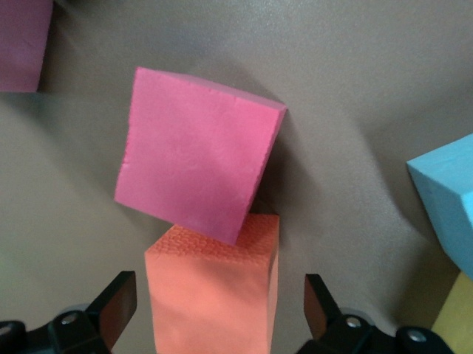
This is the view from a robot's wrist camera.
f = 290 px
Which is closer to the end-of-arm tool, the orange block @ (x=214, y=291) or the red block @ (x=196, y=173)?
the orange block

